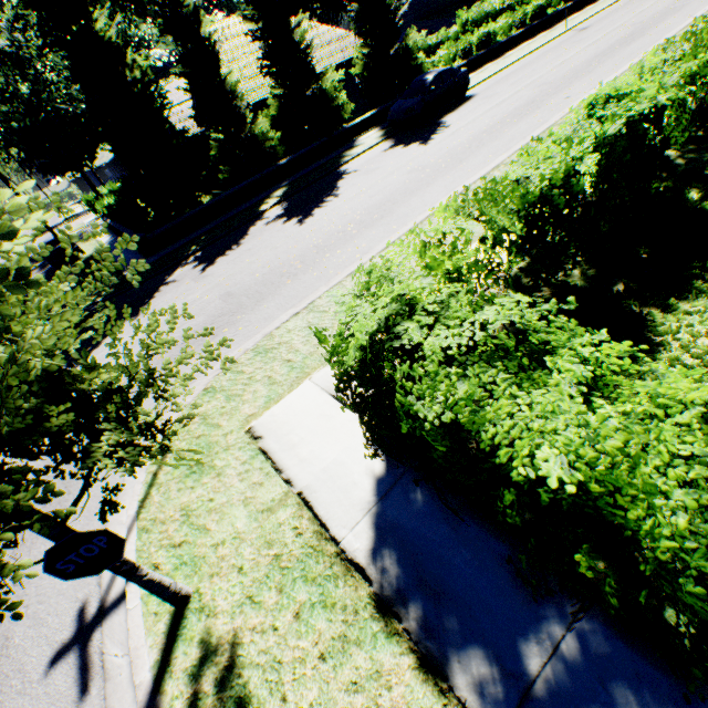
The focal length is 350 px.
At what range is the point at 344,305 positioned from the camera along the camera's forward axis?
3.80 metres

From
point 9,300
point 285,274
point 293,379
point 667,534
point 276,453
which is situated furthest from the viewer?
point 285,274

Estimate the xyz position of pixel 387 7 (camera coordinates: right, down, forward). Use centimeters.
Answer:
(181, -1864, 1903)

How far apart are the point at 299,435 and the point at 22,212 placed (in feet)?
12.6

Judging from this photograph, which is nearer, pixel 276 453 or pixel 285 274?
pixel 276 453

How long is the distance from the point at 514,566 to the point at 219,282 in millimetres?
10210

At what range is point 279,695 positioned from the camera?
282cm

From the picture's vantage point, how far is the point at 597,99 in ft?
19.5

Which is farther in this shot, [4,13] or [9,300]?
[4,13]

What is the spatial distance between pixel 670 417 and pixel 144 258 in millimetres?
18687

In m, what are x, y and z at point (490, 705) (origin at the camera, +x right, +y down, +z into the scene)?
(0.92, 2.38, 2.39)

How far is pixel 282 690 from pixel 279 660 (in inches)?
7.7

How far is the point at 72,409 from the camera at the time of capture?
2584 millimetres

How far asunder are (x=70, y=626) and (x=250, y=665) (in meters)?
2.53

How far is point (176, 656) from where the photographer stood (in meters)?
3.29

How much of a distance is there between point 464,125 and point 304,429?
14.9 metres

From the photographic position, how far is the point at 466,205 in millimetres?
4590

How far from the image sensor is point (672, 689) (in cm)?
218

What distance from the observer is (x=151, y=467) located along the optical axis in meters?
5.36

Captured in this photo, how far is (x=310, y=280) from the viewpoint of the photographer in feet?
28.1

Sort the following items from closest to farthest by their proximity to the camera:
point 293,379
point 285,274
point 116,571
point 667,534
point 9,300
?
point 667,534, point 9,300, point 116,571, point 293,379, point 285,274

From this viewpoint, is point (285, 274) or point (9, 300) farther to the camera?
point (285, 274)

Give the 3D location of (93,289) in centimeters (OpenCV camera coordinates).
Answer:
(-214, -53, 291)
